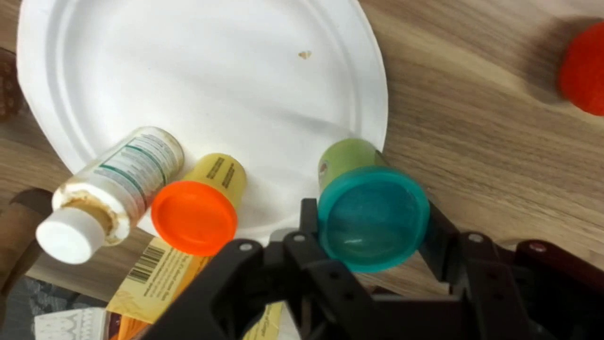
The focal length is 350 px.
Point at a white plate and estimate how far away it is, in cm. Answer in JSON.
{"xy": [248, 74], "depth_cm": 20.9}
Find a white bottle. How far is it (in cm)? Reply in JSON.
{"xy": [101, 201], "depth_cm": 17.2}
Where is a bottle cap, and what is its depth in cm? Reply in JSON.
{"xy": [70, 233], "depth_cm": 15.7}
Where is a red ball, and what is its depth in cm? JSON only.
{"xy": [582, 70], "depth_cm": 16.2}
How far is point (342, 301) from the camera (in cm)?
8.5
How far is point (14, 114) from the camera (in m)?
0.233
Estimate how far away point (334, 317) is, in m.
0.081
